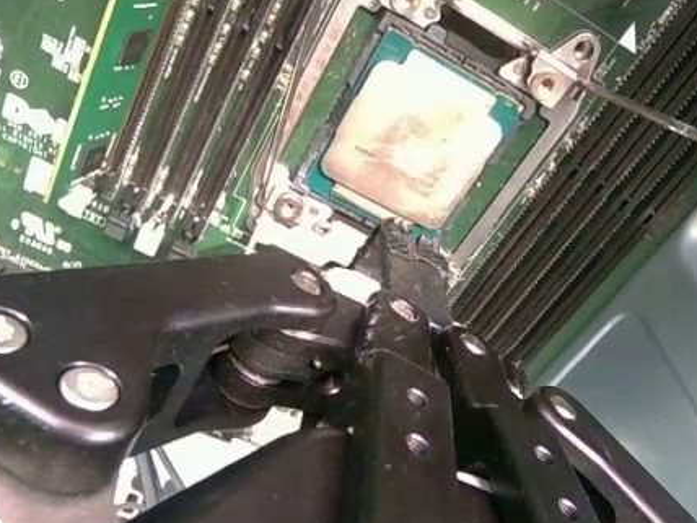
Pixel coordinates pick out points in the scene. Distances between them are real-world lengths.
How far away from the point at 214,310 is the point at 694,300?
157mm

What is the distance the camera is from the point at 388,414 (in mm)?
83

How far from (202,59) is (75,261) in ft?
0.283

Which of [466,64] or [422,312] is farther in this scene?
[466,64]

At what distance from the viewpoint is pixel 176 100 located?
0.631 feet

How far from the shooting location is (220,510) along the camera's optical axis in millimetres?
65

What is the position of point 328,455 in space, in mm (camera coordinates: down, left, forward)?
(24, 3, 80)

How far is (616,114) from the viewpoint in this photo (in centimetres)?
18.8

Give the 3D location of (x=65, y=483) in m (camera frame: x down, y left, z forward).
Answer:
(0.023, 0.029, 0.065)

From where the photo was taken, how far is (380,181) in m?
0.197

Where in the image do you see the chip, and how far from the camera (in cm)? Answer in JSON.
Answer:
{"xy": [422, 137], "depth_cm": 19.0}

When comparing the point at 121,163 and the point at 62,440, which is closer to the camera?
the point at 62,440

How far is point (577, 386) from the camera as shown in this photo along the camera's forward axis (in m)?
0.222

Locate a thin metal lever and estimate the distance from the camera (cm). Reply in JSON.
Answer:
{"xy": [681, 129], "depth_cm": 19.0}

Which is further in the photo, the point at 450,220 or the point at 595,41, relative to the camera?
the point at 450,220

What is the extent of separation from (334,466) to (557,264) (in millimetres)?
157

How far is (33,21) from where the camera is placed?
0.609ft

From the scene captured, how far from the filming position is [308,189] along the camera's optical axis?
20.3 centimetres

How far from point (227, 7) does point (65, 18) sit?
0.152 ft
